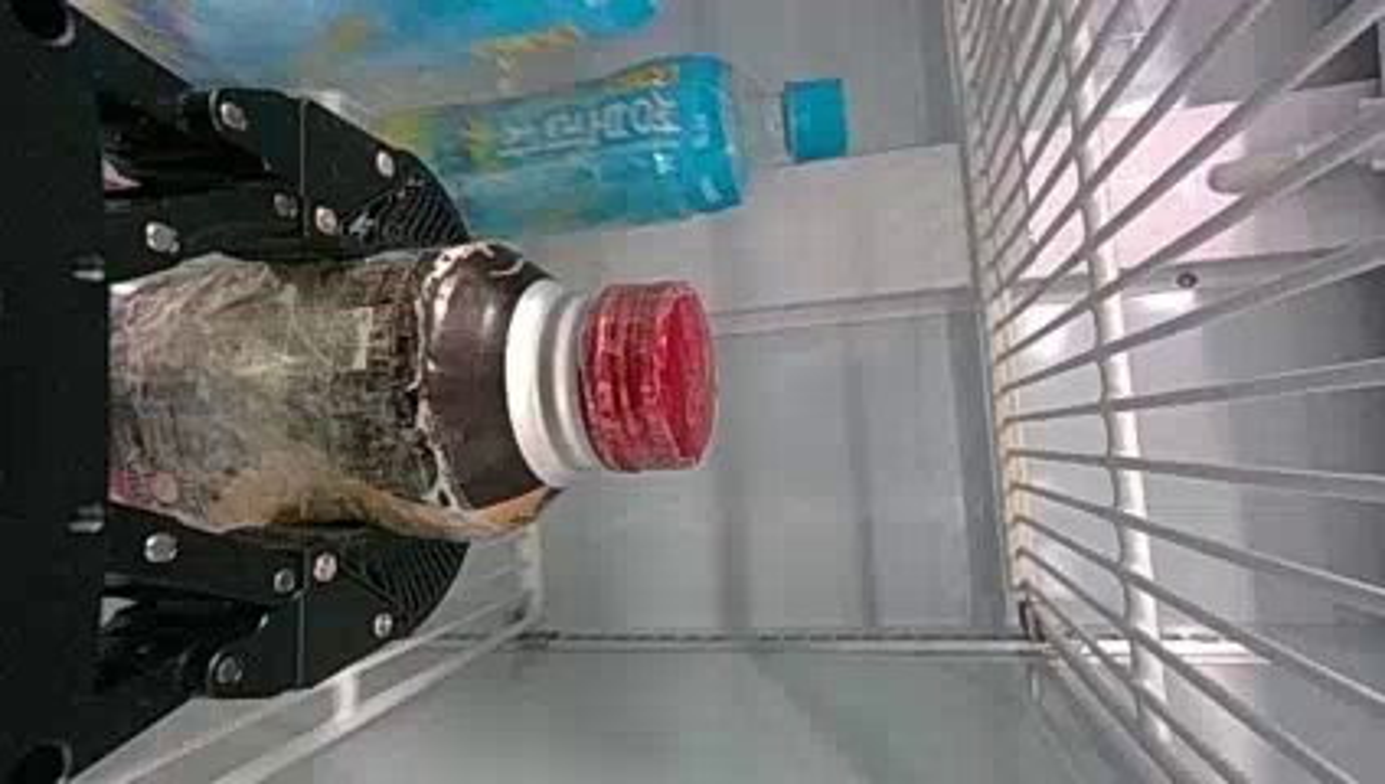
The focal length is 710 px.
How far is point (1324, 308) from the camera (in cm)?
37.4
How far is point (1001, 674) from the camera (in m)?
0.322
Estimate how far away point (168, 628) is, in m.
0.110
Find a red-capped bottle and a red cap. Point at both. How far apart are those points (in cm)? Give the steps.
Red-capped bottle: at (396, 390), depth: about 13.0 cm
Red cap: at (648, 341), depth: about 13.7 cm
Offset across the image: about 4.6 cm
Depth offset = 13.7 - 13.0 = 0.7 cm
Straight-line distance = sqrt(offset across the image^2 + depth offset^2) = sqrt(4.6^2 + 0.7^2) = 4.7 cm
